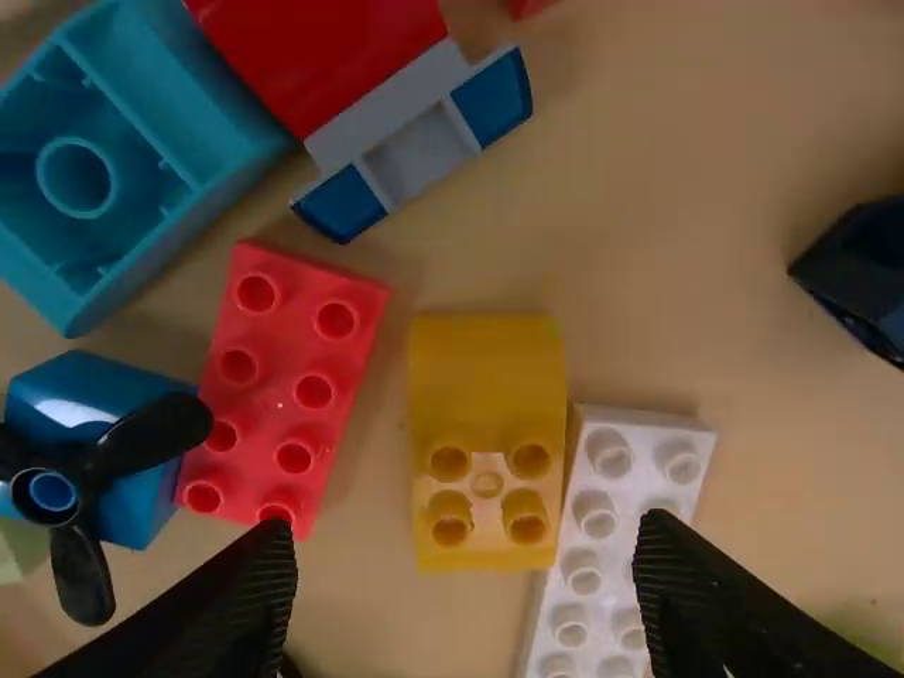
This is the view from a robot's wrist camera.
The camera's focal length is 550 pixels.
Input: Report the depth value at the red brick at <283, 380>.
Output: Roughly 4.6 in.
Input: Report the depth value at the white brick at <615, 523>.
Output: Roughly 5.1 in.
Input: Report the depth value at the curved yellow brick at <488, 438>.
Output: Roughly 4.5 in.
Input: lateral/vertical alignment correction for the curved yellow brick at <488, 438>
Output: Shift it 0.2 in to the right and 0.2 in up.
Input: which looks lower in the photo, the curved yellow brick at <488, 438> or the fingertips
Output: In the photo, the fingertips appear lower than the curved yellow brick at <488, 438>.
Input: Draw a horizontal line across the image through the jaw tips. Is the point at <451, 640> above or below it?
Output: In the image, the point at <451, 640> is below the jaw tips.
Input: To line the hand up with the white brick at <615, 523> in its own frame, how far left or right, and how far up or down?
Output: The in-plane displacement from the gripper axis to the white brick at <615, 523> amounts to 1.4 in to the right and 0.9 in down.
